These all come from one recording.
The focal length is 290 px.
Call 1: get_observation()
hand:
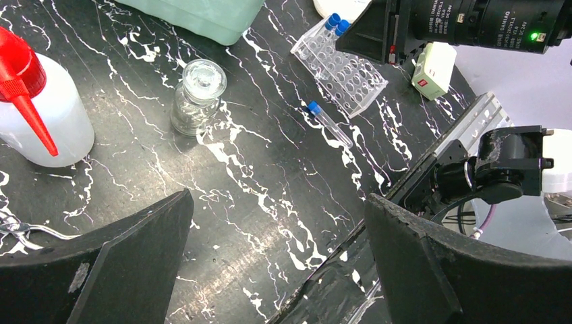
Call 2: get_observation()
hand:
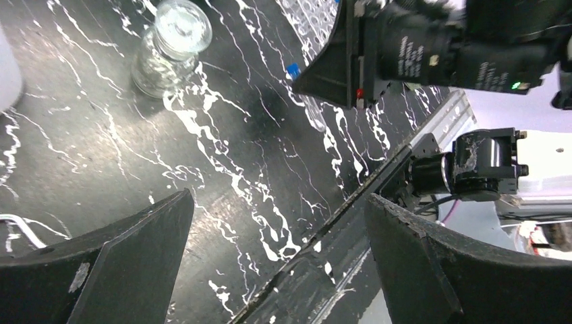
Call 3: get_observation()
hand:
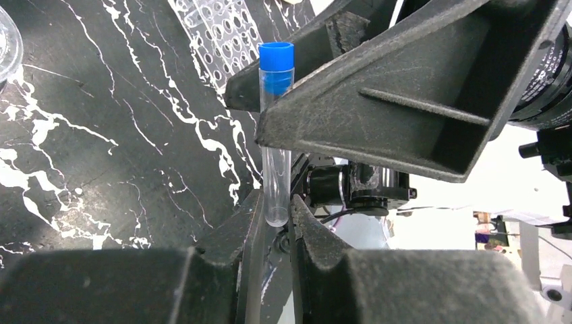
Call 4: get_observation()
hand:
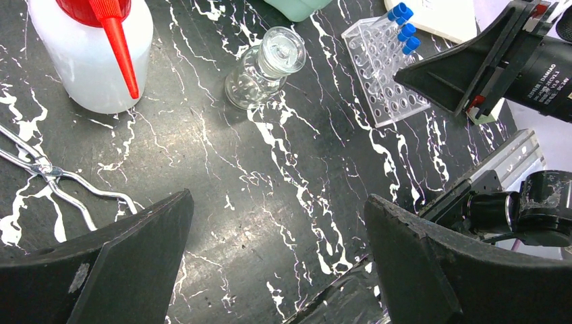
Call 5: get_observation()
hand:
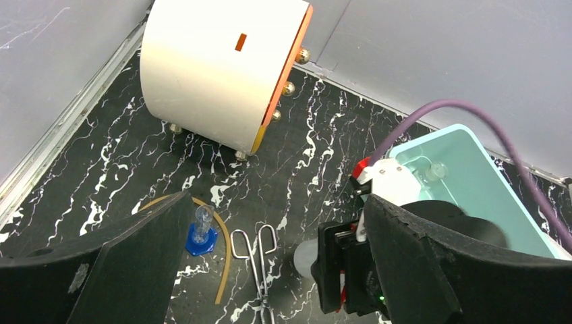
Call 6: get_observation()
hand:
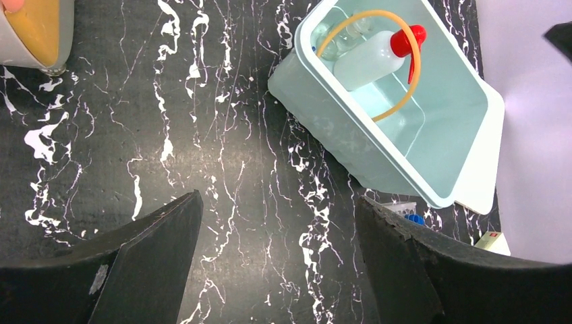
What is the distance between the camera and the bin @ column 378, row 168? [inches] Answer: 15.5
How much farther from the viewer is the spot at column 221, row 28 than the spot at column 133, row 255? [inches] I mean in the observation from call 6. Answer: 12.7
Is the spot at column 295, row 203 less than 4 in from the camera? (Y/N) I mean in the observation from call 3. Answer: N
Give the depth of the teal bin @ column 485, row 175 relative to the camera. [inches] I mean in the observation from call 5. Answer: 20.5
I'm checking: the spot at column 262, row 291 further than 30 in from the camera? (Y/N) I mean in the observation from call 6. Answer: N
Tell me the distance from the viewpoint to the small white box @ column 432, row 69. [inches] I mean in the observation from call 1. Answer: 19.5
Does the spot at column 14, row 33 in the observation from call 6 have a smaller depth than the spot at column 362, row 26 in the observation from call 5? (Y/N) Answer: Y
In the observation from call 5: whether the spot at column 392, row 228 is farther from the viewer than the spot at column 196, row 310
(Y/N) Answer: N
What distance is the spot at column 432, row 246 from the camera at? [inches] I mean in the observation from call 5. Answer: 3.3
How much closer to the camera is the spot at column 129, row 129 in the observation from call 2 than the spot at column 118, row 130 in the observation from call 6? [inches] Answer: 3.5
